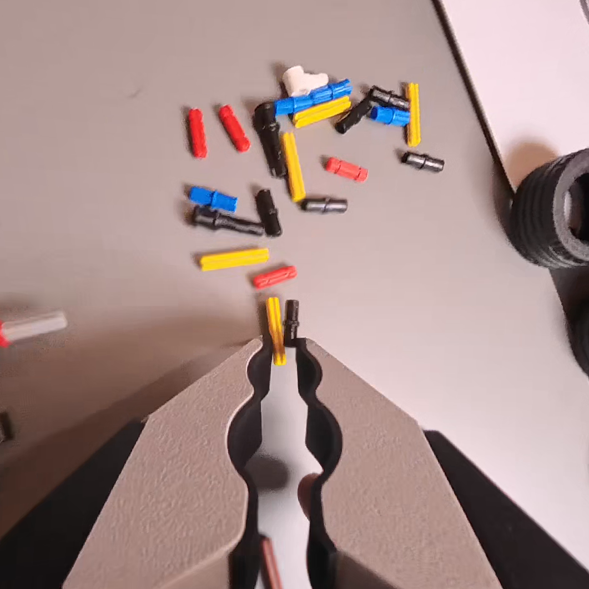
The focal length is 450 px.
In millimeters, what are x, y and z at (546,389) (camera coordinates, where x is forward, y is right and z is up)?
(189, 108, -42)

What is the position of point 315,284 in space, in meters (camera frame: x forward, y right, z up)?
(0.168, 0.007, 0.002)

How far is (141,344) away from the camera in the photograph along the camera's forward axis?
0.15m

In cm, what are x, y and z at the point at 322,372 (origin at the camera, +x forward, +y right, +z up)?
(11.2, 0.7, -2.1)

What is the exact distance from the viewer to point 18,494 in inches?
4.91

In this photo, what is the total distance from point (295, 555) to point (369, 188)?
5.50 inches

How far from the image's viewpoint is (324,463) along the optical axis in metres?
0.10

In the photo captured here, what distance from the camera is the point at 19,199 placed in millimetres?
145

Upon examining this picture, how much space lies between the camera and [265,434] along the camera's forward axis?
15.0 centimetres

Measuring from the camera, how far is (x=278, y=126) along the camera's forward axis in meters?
0.17

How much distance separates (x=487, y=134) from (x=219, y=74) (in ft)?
0.37

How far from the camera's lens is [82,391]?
137 millimetres

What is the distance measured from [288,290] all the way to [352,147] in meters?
0.06

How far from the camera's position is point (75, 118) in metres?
0.16

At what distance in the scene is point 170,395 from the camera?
144 millimetres
